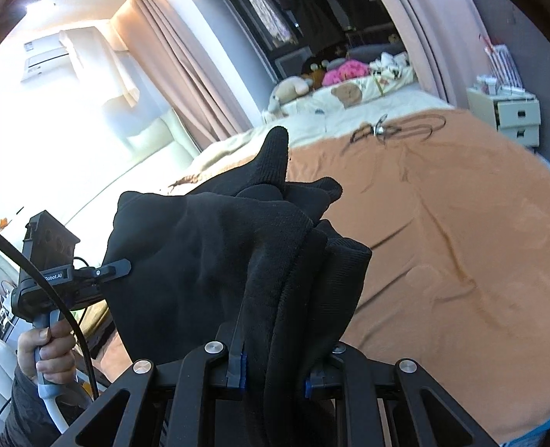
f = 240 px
Find the distance between pixel <350, 282> and the camera. Report lengths in mm. 80 mm
Between pixel <243, 368> and the cream blanket located at <316, 108>, what's the distance, in mm? 1475 mm
How far is pixel <303, 262> from where the picture was taken, in mm? 79 mm
Tell me the distance from the viewpoint to pixel <364, 368>. Report lengths in mm. 62 mm
Please compute the straight-line distance between pixel <303, 259> and pixel <364, 368>. Report lengths in mm. 40 mm
Any idea how far pixel <305, 108> is from pixel <378, 86>, in mm? 456 mm
